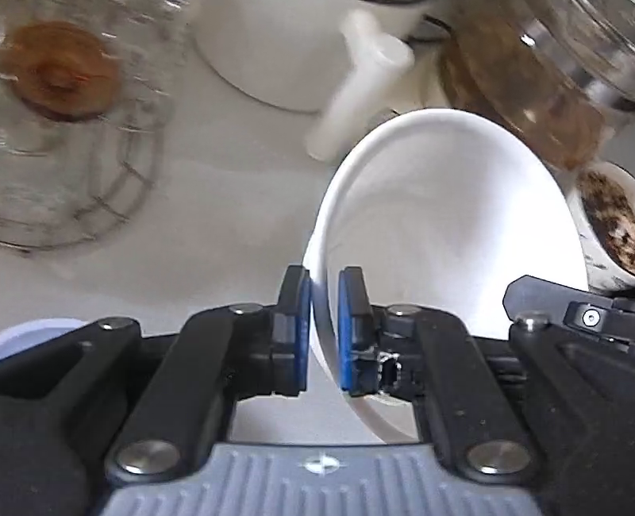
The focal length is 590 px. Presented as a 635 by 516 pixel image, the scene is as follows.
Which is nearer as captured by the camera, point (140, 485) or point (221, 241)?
point (140, 485)

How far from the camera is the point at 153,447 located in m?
0.067

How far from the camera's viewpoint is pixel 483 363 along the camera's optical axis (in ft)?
0.289

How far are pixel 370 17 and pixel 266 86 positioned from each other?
106 mm

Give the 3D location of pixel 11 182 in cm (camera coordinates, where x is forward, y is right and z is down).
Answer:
(26.4, -15.0, -3.2)

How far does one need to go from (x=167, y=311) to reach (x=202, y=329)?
10.37 inches

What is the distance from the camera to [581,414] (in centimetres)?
7.1

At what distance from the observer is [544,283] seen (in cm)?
19.1

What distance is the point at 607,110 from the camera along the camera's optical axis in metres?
0.382

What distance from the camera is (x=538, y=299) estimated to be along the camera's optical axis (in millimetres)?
193

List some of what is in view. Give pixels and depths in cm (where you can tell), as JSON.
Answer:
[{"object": "white bowl", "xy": [446, 217], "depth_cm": 21.9}, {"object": "pale blue cup", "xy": [25, 336]}]

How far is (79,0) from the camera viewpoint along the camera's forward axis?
0.272 meters

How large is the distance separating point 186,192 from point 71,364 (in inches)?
12.48

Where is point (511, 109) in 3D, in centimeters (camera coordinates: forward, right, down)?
(41.1, 14.3, -10.6)

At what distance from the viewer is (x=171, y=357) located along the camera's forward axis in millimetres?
90

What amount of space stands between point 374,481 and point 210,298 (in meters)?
0.316

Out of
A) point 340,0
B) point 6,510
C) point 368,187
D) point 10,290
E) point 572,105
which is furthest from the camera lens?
point 572,105

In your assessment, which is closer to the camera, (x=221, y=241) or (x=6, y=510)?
(x=6, y=510)
